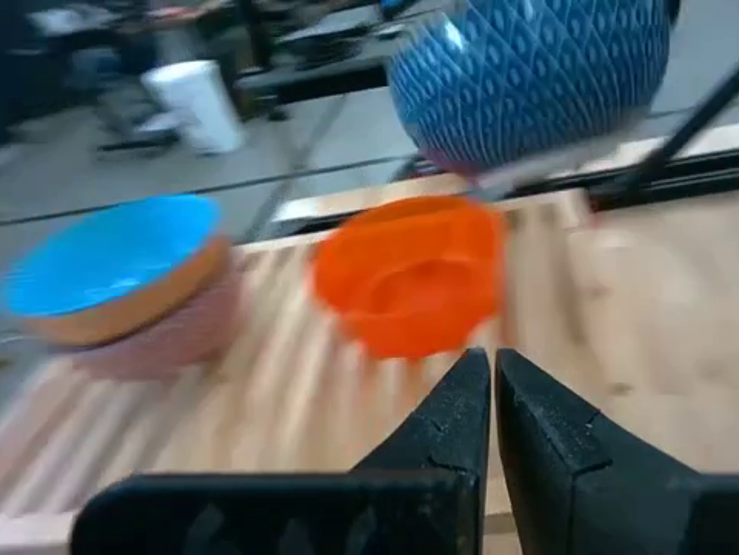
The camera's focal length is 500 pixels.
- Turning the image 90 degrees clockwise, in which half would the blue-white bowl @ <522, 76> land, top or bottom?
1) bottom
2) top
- 1
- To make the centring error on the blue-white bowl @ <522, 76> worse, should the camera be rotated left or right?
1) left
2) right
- 1
